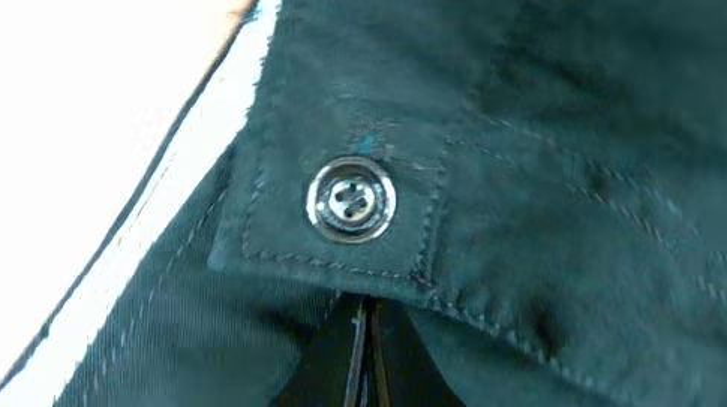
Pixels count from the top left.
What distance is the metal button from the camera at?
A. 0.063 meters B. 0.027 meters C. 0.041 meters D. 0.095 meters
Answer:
D
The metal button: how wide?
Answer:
0.017 meters.
